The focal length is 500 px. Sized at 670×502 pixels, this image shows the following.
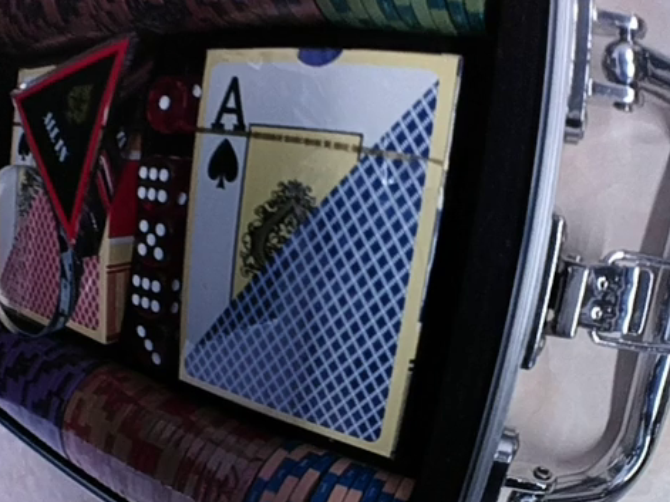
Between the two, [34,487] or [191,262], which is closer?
[191,262]

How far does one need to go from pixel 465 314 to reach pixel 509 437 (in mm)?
29

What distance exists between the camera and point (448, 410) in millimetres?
92

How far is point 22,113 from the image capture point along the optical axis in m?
0.141

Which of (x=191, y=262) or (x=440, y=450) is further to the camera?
(x=191, y=262)

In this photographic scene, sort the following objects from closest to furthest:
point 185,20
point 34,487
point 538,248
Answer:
point 538,248, point 185,20, point 34,487

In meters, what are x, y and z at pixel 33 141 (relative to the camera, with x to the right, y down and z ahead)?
(-0.096, -0.036, 0.139)

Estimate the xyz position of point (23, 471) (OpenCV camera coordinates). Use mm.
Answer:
(-184, 126, 236)

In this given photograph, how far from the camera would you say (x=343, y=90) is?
0.345 ft

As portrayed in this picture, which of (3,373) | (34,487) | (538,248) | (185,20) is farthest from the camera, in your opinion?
(34,487)

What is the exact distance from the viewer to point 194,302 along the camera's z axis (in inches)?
5.05

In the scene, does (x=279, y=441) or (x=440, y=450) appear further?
(x=279, y=441)

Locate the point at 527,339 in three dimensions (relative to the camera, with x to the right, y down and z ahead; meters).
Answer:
(0.036, 0.016, 0.088)

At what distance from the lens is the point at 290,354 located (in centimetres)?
11.6

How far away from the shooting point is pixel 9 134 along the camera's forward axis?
162 mm

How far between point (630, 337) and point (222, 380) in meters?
0.100

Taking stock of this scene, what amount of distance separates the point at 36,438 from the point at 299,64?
167mm

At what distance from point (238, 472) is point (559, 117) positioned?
0.105 m

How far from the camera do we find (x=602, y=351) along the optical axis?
11.0 cm

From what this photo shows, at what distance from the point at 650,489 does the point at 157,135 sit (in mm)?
168

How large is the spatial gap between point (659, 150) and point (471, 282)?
0.196ft

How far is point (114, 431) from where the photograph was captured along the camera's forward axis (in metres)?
0.127

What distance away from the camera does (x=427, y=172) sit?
100 mm
